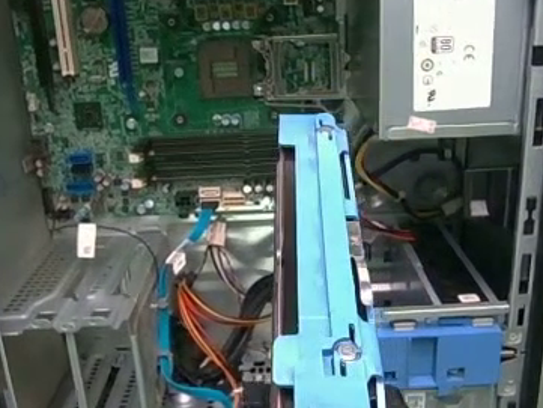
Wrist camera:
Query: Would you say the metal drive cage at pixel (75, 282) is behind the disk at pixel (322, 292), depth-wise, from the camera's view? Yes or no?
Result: Yes
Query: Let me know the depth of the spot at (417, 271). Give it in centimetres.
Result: I'd say 42 cm.
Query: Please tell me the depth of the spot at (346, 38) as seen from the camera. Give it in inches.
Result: Depth: 17 in.
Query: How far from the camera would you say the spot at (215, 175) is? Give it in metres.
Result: About 0.49 m.
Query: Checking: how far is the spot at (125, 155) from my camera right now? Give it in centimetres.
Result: The spot at (125, 155) sits about 48 cm away.
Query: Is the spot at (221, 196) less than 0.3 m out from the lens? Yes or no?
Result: No
